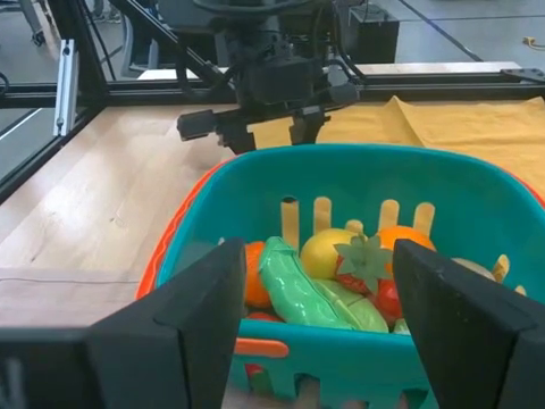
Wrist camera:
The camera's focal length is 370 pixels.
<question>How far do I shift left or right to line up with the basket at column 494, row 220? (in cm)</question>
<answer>Right by 13.5 cm.</answer>
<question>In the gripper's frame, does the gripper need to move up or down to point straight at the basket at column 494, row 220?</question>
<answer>Down.</answer>
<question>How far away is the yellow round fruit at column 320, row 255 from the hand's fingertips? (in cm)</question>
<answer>16.2 cm.</answer>
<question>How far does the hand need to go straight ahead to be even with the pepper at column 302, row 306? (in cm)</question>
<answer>7.8 cm.</answer>
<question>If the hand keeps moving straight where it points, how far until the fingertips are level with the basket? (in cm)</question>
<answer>13.8 cm.</answer>
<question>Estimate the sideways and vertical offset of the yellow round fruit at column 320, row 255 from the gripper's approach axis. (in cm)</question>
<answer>Right by 1.7 cm / down by 7.5 cm.</answer>
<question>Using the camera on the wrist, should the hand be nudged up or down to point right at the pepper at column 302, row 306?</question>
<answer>Down.</answer>
